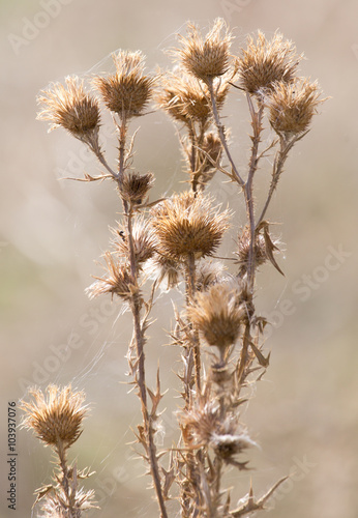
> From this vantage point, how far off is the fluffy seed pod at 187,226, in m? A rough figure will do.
approx. 0.41 m
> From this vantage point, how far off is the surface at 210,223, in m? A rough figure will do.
approx. 0.42 m
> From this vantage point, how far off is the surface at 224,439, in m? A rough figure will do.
approx. 0.36 m
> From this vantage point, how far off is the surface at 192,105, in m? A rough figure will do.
approx. 0.44 m
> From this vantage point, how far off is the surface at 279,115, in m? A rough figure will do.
approx. 0.41 m
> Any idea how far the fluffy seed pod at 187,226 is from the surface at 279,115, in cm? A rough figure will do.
approx. 7 cm
